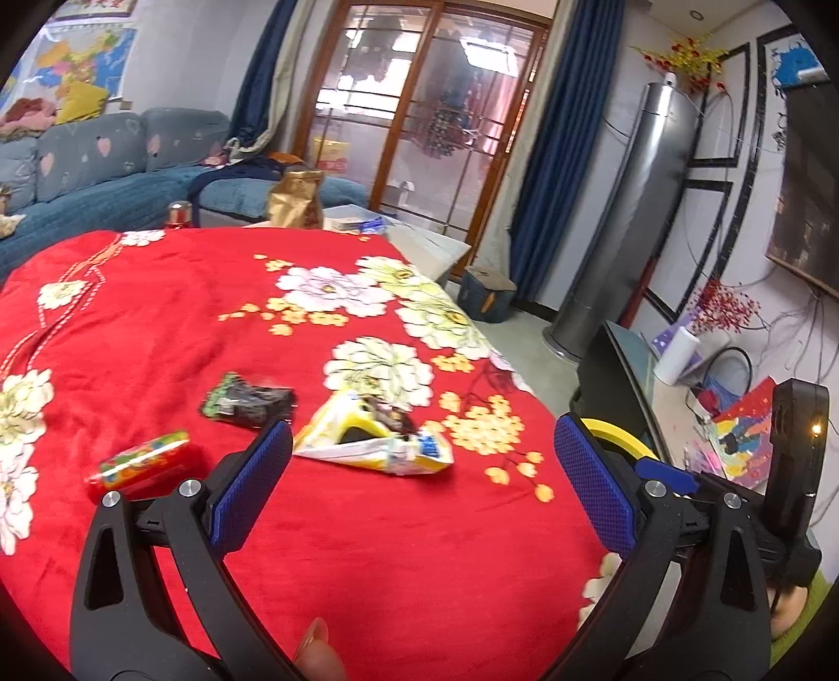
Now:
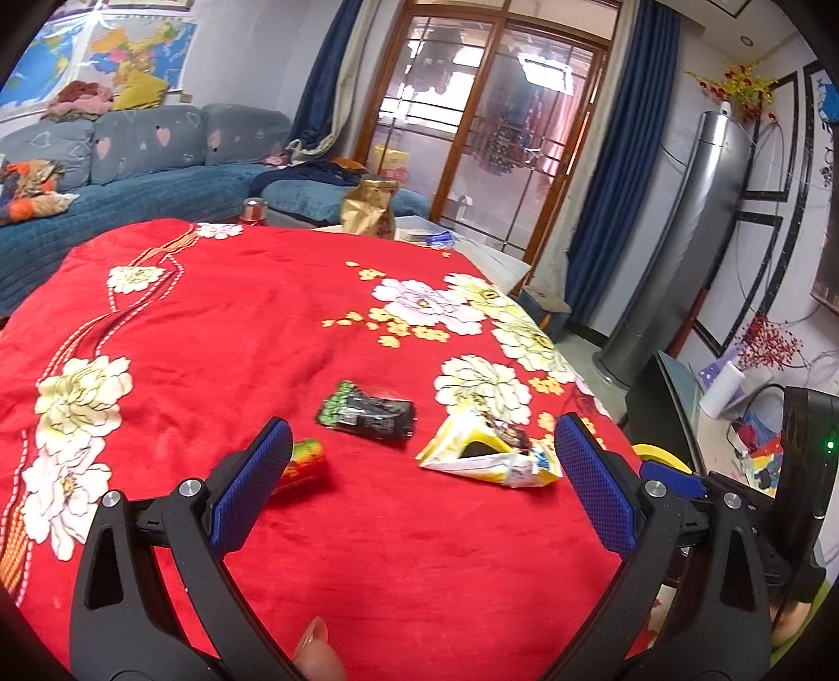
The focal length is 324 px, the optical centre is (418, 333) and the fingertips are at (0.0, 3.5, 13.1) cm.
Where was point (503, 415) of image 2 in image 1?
[398, 397]
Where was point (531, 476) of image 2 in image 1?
[411, 462]
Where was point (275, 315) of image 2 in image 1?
[175, 314]
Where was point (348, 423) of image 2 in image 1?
[226, 413]
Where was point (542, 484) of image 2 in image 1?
[430, 471]
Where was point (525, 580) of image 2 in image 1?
[410, 577]
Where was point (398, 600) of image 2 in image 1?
[267, 591]
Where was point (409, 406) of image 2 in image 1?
[288, 393]
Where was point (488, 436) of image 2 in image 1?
[363, 421]
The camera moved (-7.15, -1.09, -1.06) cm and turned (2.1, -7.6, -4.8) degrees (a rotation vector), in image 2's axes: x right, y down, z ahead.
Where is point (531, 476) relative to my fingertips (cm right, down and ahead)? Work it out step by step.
Same point in image 1: (411, 462)
Lens distortion: too large to triangulate
Depth ≈ 22.5 cm
Right of the camera ≈ 8.9 cm
Down from the camera ≈ 11.2 cm
From the fingertips = (right, down, depth) − fingertips = (8.9, 11.2, 22.5) − (0.0, 3.5, 13.1) = (8.9, 7.7, 9.4) cm
Between the fingers? no
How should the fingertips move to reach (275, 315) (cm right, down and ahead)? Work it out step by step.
Same point in image 1: (175, 314)
Lens distortion: too large to triangulate
Depth ≈ 33.1 cm
Right of the camera ≈ -15.7 cm
Down from the camera ≈ -2.1 cm
From the fingertips = (right, down, depth) − fingertips = (-15.7, -2.1, 33.1) − (0.0, 3.5, 13.1) = (-15.7, -5.6, 20.0) cm
Between the fingers? no
